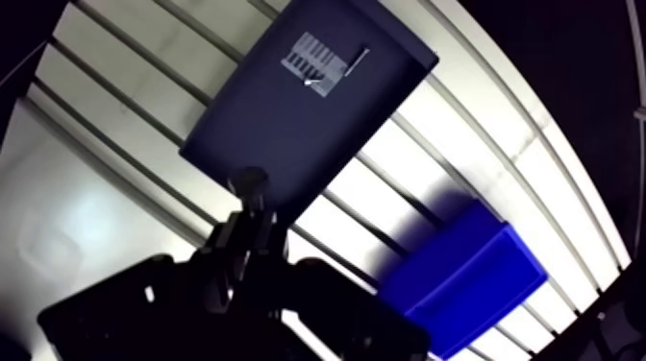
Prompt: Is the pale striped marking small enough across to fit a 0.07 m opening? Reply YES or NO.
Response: YES.

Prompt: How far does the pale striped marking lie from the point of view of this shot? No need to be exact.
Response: 0.31 m.

